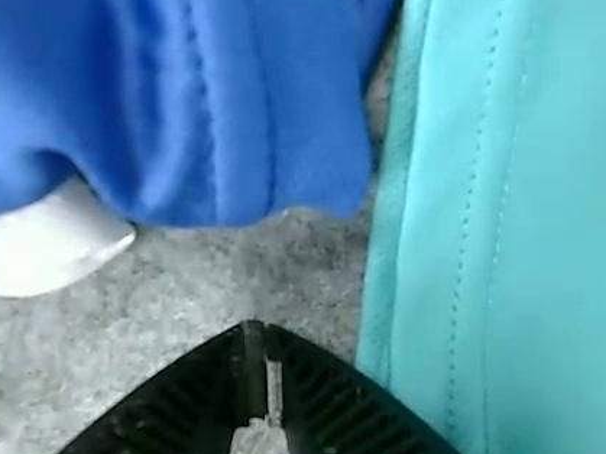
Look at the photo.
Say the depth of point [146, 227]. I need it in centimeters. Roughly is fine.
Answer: 12 centimeters
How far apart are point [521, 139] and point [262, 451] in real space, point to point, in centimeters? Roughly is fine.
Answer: 8 centimeters
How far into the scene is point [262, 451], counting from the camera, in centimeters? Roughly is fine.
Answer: 13 centimeters
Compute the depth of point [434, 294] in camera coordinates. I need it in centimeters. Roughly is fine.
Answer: 12 centimeters
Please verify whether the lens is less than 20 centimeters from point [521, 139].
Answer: Yes
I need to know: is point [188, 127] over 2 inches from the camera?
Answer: Yes
